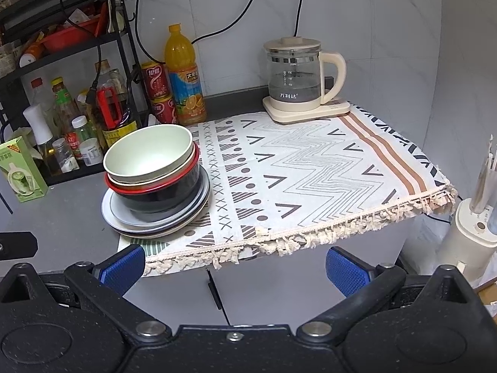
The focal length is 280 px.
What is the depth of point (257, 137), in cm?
68.8
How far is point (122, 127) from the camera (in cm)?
62.4
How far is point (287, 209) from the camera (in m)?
0.482
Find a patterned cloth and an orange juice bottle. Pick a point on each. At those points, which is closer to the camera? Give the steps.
Patterned cloth: at (290, 188), depth ~ 52.5 cm
Orange juice bottle: at (183, 70), depth ~ 69.4 cm
Depths: 52.5 < 69.4
Closer: patterned cloth
